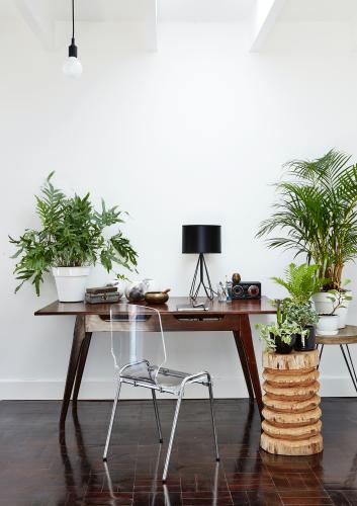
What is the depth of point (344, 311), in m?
4.277
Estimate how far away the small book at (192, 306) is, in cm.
398.4
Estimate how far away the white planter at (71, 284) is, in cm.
430.1
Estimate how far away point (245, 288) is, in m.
4.477
